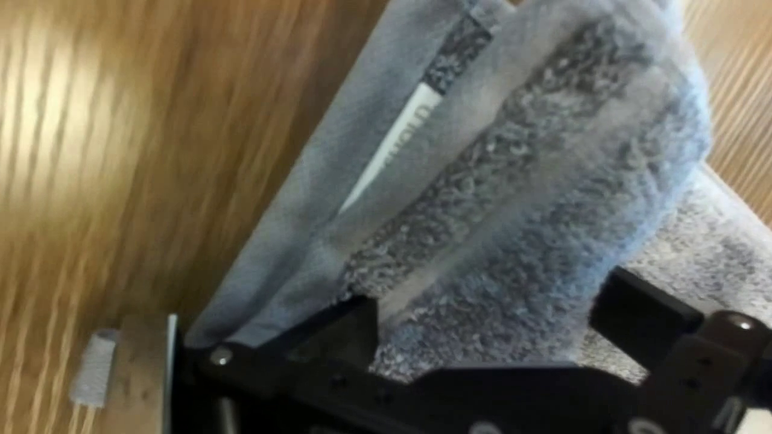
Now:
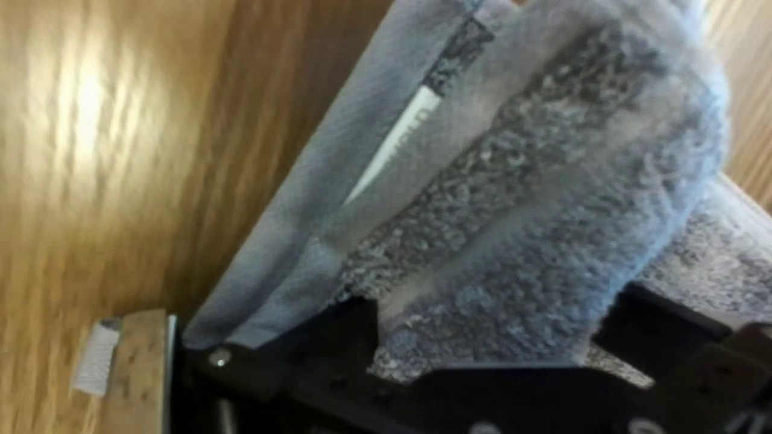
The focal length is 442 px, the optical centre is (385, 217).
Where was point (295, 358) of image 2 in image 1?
on the gripper
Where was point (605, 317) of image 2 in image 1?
moved
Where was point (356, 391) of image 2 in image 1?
on the gripper
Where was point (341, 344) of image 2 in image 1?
on the gripper
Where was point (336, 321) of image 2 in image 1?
on the gripper
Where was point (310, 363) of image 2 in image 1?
on the gripper
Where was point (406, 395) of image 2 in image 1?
on the gripper
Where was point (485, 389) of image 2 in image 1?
on the gripper
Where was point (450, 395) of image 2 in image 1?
on the gripper
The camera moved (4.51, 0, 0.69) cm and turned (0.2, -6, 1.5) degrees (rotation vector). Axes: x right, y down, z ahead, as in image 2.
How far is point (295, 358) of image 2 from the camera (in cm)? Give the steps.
Same point in image 1: it moves with the camera, so can't triangulate
Estimated depth ~ 10.1 cm
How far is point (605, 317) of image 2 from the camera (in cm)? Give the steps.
Same point in image 1: it moved, so can't triangulate
Estimated depth ~ 13.0 cm
